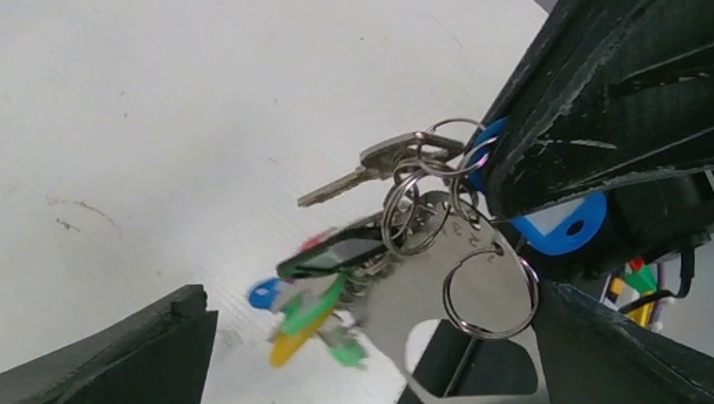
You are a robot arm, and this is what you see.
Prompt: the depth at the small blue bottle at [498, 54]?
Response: No small blue bottle in view, so I can't say.

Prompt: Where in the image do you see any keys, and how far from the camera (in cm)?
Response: [347, 281], 16.0 centimetres

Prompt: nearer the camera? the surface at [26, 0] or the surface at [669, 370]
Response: the surface at [669, 370]

